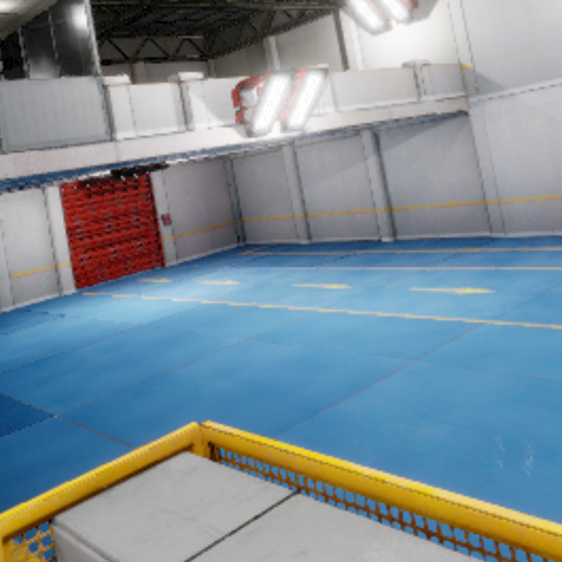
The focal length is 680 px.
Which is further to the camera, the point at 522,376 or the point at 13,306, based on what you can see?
the point at 13,306

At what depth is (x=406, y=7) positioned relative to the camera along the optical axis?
1959cm

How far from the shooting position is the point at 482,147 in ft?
64.3

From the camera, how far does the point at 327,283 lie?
17875 millimetres

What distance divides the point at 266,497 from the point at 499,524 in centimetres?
81

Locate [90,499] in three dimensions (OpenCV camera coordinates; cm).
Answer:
(-74, 80, 282)

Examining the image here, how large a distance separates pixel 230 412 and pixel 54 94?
19.5ft

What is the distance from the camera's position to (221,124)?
13.5m

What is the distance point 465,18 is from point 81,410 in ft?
48.7

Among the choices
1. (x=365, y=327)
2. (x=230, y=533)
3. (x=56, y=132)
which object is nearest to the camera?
(x=230, y=533)

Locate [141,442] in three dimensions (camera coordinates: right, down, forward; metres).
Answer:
(-1.87, 2.00, 9.55)

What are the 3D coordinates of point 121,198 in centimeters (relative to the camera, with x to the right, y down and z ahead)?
(-602, -324, 2523)

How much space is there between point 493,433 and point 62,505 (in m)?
6.17

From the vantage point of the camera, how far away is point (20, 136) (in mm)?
10745

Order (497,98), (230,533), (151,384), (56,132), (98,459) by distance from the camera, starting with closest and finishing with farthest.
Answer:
(230,533)
(98,459)
(56,132)
(151,384)
(497,98)

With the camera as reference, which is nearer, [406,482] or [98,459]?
[406,482]

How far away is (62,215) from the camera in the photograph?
2343 centimetres

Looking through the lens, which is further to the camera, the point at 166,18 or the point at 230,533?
the point at 166,18

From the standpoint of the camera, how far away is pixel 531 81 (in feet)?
59.0

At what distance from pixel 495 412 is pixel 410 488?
21.6 feet

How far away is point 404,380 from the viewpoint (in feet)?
33.2

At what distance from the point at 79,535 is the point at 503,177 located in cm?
1868

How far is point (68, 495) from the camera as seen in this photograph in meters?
2.83
